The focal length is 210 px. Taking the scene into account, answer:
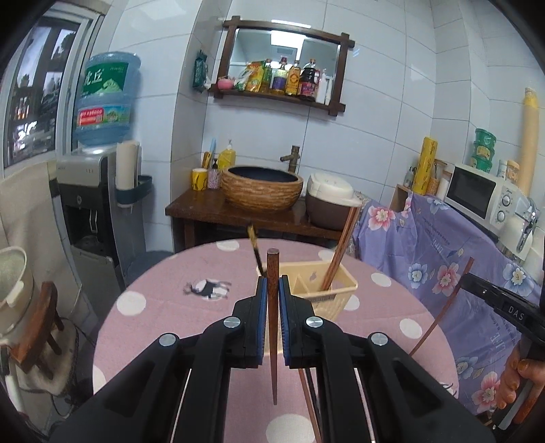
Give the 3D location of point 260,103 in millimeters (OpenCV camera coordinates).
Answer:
(-72, -718, 1047)

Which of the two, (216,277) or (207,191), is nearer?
(216,277)

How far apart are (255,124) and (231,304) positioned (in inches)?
40.20

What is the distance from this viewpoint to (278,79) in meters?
0.907

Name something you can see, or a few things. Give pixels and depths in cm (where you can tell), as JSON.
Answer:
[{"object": "dark wooden chopstick", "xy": [272, 327]}, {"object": "cream plastic utensil basket", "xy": [335, 289]}, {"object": "worktop", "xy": [153, 306], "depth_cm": 36.1}]

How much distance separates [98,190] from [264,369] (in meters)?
0.755

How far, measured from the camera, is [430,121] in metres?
1.028

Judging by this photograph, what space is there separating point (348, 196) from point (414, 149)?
0.878 metres

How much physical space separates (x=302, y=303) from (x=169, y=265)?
0.492 meters

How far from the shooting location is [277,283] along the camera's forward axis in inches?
4.60

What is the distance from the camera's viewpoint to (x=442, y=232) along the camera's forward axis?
30.87 inches

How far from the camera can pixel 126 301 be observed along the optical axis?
349 mm

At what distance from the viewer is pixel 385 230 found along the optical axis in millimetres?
830

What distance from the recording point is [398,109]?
1.023 m

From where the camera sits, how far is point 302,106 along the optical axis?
105.3 centimetres

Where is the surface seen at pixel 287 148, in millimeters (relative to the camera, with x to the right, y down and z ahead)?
(82, -473, 1163)

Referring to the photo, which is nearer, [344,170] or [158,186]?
[158,186]
